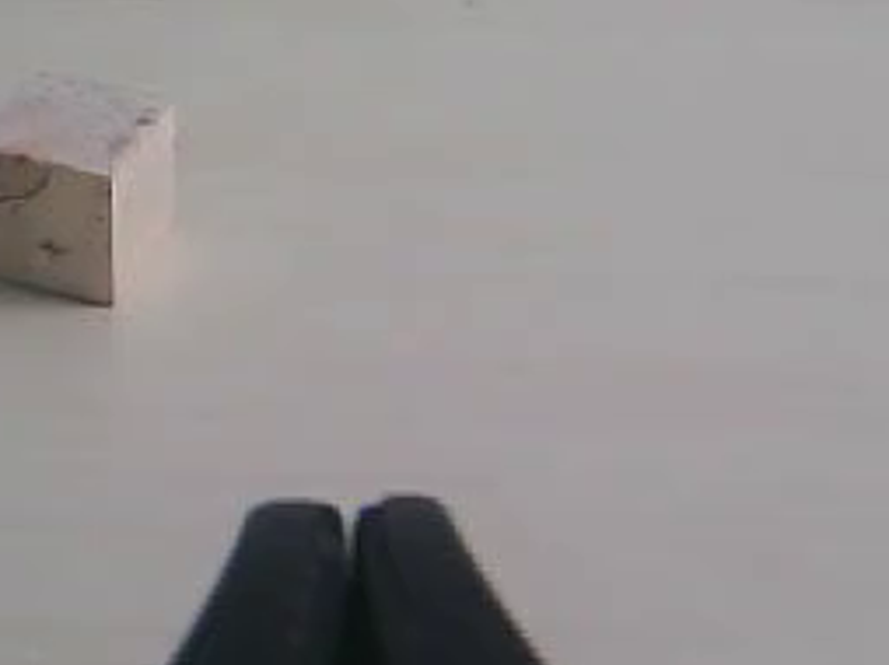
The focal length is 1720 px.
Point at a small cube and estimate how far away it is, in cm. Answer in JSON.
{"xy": [71, 166], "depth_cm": 41.7}
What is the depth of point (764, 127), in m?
0.518
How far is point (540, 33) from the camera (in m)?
0.562
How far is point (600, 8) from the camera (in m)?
0.577
